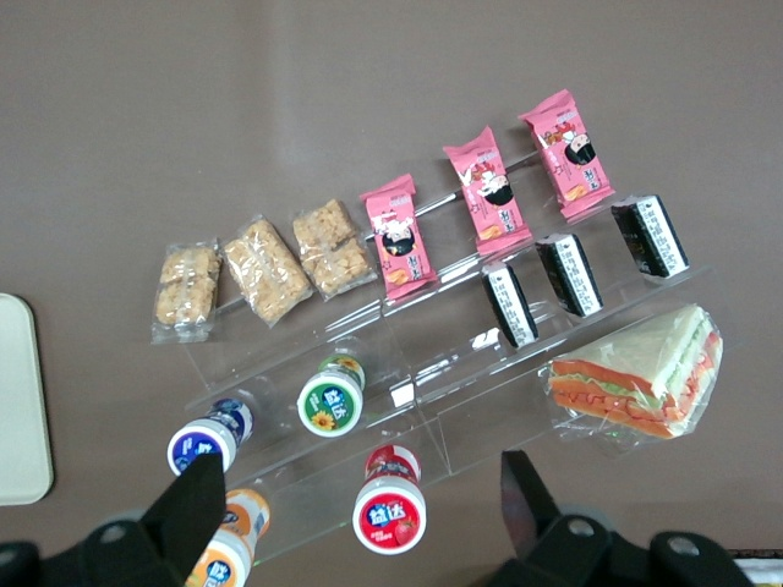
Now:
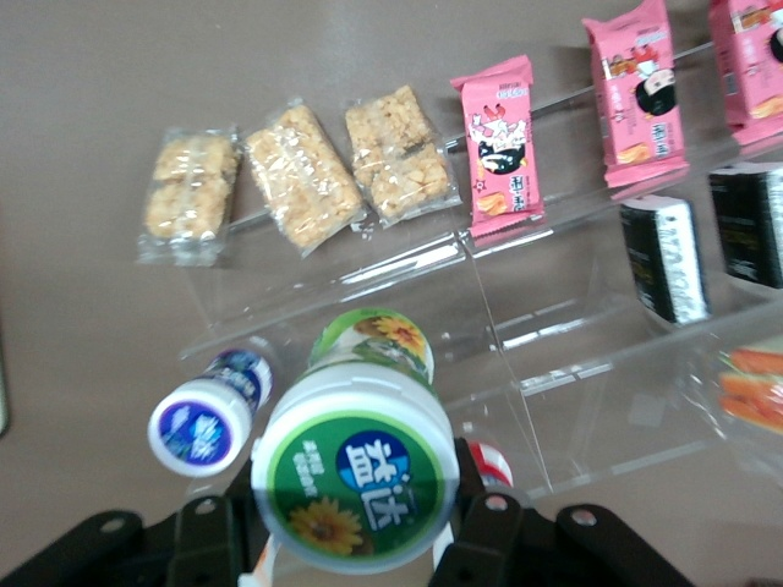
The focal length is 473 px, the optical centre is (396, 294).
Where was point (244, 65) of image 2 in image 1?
[219, 195]
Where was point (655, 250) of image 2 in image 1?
[494, 299]
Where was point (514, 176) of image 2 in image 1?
[409, 256]
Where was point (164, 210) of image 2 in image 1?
[169, 304]
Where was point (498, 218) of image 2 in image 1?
[404, 285]
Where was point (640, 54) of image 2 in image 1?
[481, 167]
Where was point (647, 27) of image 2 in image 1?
[483, 150]
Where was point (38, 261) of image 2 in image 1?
[76, 350]
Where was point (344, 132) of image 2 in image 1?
[293, 236]
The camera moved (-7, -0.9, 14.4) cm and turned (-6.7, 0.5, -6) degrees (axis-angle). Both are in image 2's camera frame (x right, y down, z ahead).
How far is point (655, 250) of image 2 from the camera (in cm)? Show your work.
Same point in image 1: (494, 299)
Lens distortion: small
Without the rotation = (494, 299) rotated by (6.7, -0.5, 6) degrees = (492, 254)
Parallax in x = 492 − 655 = -163 px
Pixels from centre = 492 − 396 = 96 px
Depth = (focal length × move right − pixels from centre × move ahead) ÷ parallax = (473 × (-7) − 96 × 14.4) ÷ (-163) = (-3311 − 1382.4) ÷ (-163) = -4693.4 ÷ (-163) = 28.8 cm
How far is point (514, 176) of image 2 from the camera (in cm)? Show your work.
Same point in image 1: (409, 256)
Lens distortion: small
Without the rotation = (409, 256) rotated by (6.7, -0.5, 6) degrees = (412, 201)
Parallax in x = 412 − 514 = -102 px
Pixels from centre = 412 − 396 = 16 px
Depth = (focal length × move right − pixels from centre × move ahead) ÷ parallax = (473 × (-7) − 16 × 14.4) ÷ (-102) = (-3311 − 230.4) ÷ (-102) = -3541.4 ÷ (-102) = 34.7 cm
